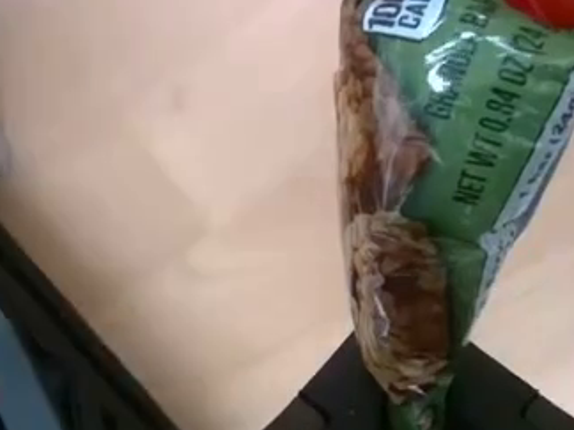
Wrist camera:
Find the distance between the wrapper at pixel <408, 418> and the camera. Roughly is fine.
0.07m.

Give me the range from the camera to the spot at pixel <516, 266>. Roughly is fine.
0.18m.

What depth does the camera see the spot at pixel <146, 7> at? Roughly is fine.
0.17m.

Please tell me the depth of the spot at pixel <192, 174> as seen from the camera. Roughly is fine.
0.19m.

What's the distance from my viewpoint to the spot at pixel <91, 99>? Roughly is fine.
0.18m.

